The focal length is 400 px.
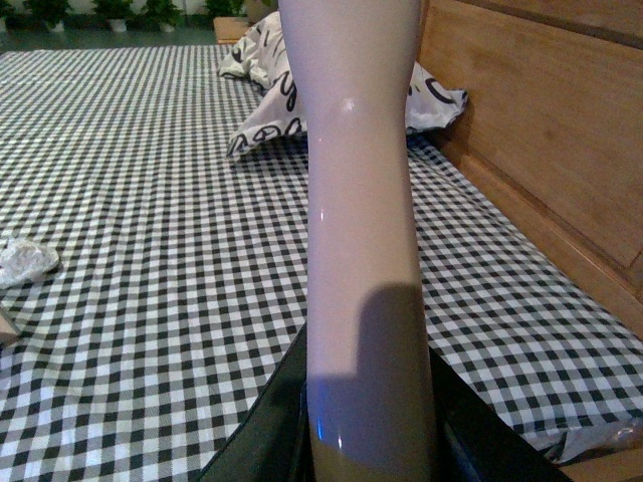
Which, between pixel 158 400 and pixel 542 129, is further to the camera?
pixel 542 129

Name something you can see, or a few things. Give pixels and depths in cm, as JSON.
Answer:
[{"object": "wooden headboard", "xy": [543, 121], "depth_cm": 53.4}, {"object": "pale pink brush handle", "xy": [357, 201], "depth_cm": 8.0}]

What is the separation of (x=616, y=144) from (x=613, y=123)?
2.4cm

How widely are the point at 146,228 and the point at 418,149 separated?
1.685 ft

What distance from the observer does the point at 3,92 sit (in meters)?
0.92

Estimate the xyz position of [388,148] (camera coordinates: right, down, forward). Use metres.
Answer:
(0.014, -0.021, 0.086)

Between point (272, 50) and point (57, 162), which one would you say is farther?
point (272, 50)

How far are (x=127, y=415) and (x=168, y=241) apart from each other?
0.24m

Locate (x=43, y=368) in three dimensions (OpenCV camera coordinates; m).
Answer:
(-0.254, 0.111, 0.360)

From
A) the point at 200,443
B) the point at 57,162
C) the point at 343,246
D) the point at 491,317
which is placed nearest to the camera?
the point at 343,246

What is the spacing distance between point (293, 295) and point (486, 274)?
241 millimetres

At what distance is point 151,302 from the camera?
17.16 inches

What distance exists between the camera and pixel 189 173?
2.188 feet

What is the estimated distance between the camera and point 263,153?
740 millimetres

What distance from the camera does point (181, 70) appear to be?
1117 millimetres

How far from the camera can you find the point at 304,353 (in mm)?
83

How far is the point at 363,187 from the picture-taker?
0.08 m

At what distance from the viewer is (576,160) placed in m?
0.49
